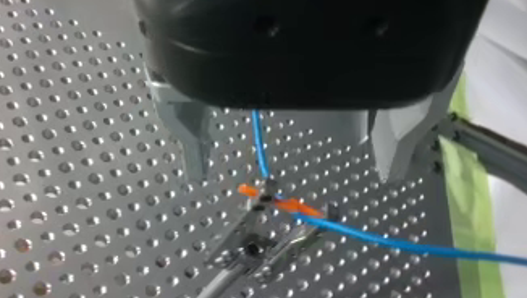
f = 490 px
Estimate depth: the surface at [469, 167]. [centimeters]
Looks like 51.2 centimeters.
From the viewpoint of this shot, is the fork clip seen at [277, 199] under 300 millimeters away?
yes
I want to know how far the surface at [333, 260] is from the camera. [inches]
The surface at [333, 260] sits about 14.8 inches away.
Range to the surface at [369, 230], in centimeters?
That's 40.8 centimeters.
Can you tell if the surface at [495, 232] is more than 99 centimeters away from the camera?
no
